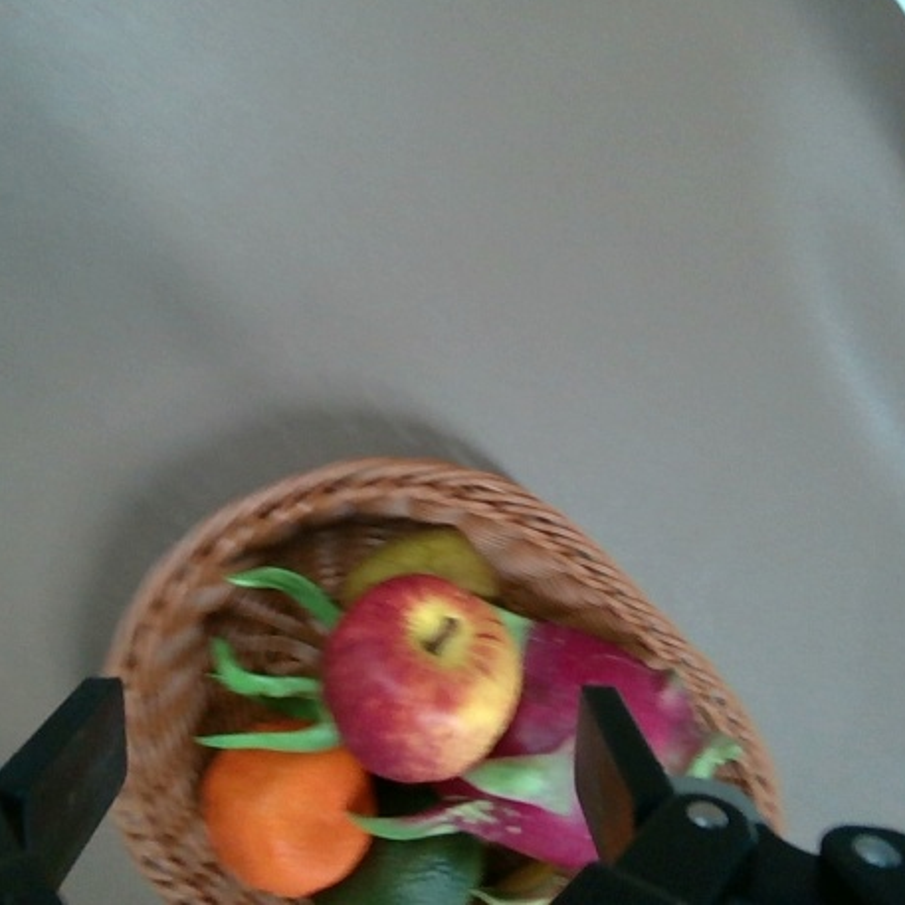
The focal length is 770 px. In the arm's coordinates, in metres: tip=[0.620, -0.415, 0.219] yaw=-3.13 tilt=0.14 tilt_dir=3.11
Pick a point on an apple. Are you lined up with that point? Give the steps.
Apple: pixel (422, 662)
Going straight down, the gripper lands at: (321, 545)
Gap right in the image ≈ 0.030 m
Gap up in the image ≈ -0.021 m
Image right, in the arm's axes = (cos(yaw), sin(yaw)) = (cos(-3.13), sin(-3.13)) = (-1.000, -0.012)
Image up, in the arm's axes = (-sin(yaw), cos(yaw)) = (0.012, -1.000)
Move = gap right × image right + gap up × image up = 0.030 × (-1.000, -0.012) + (-0.021) × (0.012, -1.000) = (-0.030, 0.021) m
Target = tip + move = (0.620, -0.415) + (-0.030, 0.021) = (0.590, -0.394) m
Distance to move = √((-0.030)² + 0.021²) = 0.037 m
Lined up (within 0.02 m)? 0.037 ≥ 0.02, so no
